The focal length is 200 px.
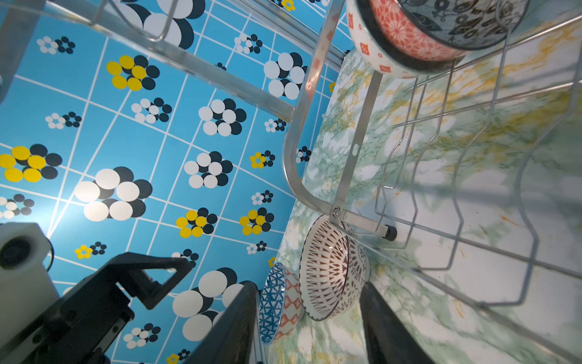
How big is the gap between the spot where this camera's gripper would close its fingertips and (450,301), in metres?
0.144

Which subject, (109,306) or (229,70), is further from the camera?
(229,70)

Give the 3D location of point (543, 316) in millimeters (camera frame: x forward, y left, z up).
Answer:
(121, -143, -77)

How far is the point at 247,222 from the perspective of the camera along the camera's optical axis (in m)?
0.624

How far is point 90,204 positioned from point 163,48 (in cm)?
56.6

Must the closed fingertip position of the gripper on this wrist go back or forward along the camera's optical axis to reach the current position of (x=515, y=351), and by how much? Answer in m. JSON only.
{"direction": "forward", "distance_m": 0.031}

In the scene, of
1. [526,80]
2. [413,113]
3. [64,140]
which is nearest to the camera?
[526,80]

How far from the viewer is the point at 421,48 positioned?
0.137 meters

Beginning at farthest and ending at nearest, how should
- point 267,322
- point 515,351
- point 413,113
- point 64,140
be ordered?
point 64,140
point 267,322
point 413,113
point 515,351

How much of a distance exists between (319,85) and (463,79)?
0.456m

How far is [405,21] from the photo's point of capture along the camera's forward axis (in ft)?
0.415

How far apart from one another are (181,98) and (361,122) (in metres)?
0.514

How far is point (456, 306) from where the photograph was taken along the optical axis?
159 millimetres

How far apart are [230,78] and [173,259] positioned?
0.185 metres

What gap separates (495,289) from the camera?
0.143 m

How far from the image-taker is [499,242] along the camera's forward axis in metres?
0.149

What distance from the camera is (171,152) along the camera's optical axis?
538 millimetres

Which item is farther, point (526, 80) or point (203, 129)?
point (203, 129)

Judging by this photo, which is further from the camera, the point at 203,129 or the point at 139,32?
the point at 203,129

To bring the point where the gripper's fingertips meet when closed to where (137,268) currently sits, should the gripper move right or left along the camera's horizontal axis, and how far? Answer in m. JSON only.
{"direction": "left", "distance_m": 0.177}

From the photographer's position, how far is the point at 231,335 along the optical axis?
0.232 ft

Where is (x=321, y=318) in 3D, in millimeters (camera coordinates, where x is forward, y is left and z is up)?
(214, -20, -138)

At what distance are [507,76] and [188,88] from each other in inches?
24.08

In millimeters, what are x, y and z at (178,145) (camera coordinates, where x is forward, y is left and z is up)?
(541, 332, 81)

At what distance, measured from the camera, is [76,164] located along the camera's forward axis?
0.479 metres

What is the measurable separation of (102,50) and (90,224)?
387 millimetres

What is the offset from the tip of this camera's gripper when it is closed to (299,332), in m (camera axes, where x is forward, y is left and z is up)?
(0.242, 0.006, -0.189)
